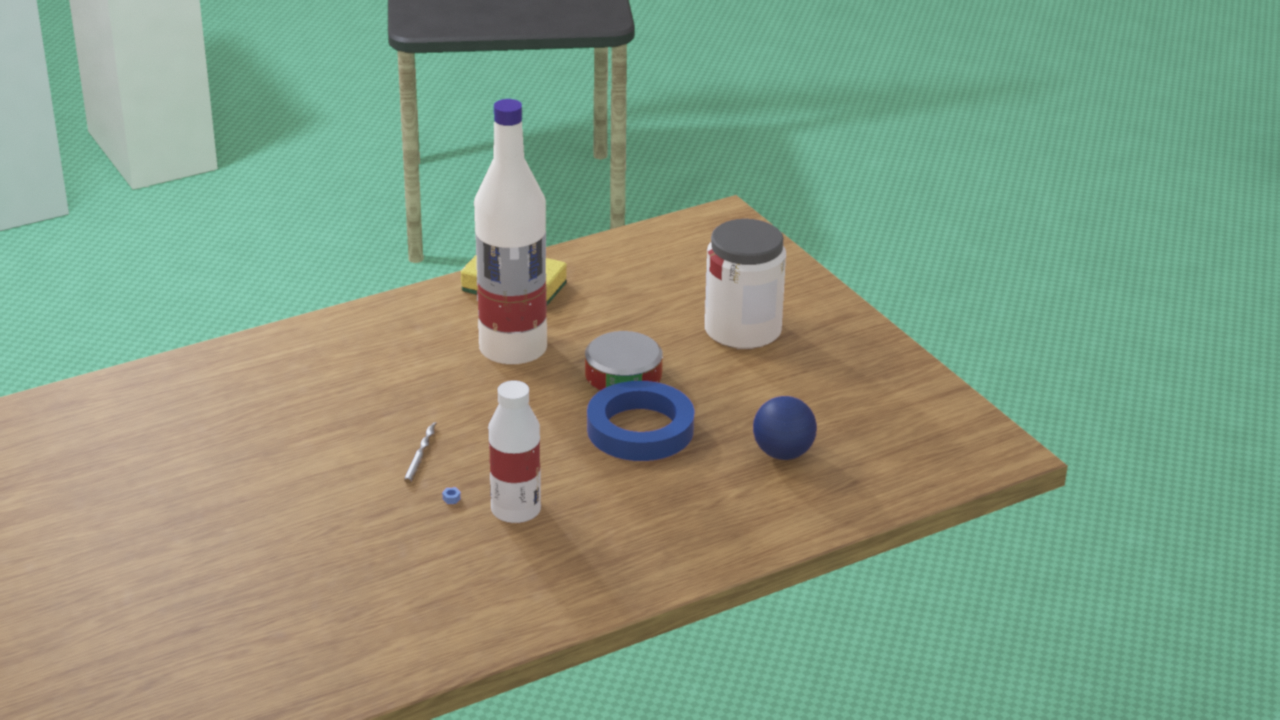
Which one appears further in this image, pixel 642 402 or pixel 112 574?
pixel 642 402

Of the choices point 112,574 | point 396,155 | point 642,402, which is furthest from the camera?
point 396,155

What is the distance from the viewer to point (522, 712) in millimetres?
3045

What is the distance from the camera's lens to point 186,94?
4225 millimetres

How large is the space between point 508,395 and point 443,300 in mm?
438

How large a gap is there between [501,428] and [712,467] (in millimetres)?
255

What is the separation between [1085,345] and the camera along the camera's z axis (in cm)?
385.3

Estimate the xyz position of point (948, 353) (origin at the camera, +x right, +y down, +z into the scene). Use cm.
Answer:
(54.5, -1.1, 382.5)

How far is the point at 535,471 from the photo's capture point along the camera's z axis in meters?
2.15

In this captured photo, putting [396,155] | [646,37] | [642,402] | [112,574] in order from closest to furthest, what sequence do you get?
[112,574] → [642,402] → [396,155] → [646,37]

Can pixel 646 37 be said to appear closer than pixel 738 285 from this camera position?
No

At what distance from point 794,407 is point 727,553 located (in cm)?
18.6

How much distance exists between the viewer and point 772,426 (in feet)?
7.29

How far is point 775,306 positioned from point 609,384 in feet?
0.71

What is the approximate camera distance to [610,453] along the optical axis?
89.07 inches

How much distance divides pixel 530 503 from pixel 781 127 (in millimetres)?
2488

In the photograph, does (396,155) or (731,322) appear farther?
(396,155)

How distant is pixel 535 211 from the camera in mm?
2312

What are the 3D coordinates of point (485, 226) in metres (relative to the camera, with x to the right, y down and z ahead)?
(-0.165, -0.143, 2.317)

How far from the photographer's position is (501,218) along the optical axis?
2302 mm

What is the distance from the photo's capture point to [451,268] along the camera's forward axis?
159.15 inches

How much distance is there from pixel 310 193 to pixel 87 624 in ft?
7.61

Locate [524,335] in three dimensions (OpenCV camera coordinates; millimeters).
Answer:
(-127, -27, 2387)
